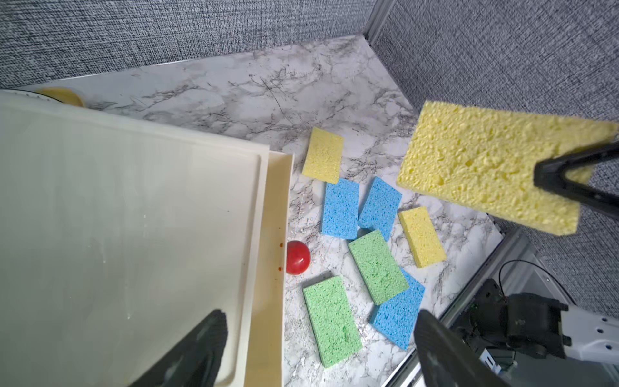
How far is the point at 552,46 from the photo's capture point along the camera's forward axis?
433 millimetres

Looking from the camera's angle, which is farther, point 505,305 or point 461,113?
point 505,305

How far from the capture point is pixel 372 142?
538mm

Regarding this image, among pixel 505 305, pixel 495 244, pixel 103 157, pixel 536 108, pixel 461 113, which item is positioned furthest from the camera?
pixel 495 244

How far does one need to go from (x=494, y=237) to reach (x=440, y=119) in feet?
1.823

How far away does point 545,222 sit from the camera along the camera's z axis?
145 millimetres

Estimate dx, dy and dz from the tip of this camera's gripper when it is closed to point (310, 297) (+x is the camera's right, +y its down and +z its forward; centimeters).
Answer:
(-0.9, 10.4, 26.1)

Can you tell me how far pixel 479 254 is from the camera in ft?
1.742

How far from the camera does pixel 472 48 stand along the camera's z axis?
0.531 m

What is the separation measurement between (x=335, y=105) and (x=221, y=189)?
1.438ft

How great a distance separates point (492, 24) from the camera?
0.486m

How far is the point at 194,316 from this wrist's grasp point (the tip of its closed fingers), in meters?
0.091

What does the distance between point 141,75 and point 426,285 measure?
0.682 m

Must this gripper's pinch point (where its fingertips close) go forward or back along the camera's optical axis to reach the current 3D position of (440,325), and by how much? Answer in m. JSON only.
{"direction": "back", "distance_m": 0.021}

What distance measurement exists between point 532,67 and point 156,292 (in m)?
0.730

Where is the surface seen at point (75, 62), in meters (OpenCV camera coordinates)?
(-0.414, -0.218, 0.373)

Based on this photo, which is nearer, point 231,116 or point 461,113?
point 461,113

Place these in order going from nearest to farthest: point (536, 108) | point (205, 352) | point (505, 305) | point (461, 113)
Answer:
point (205, 352) → point (461, 113) → point (505, 305) → point (536, 108)

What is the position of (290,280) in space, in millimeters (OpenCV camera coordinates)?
(-44, 134, 371)

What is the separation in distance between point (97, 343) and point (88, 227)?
0.064 m

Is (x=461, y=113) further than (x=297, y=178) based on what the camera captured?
No

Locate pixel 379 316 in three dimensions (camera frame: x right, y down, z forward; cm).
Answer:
(11.3, 19.9, 38.6)

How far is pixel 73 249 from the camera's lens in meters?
0.130

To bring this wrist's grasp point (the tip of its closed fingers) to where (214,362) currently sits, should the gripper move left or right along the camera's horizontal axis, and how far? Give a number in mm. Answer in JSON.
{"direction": "left", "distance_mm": 40}

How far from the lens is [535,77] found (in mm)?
471

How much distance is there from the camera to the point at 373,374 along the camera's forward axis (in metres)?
0.366

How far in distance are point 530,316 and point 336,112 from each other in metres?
0.512
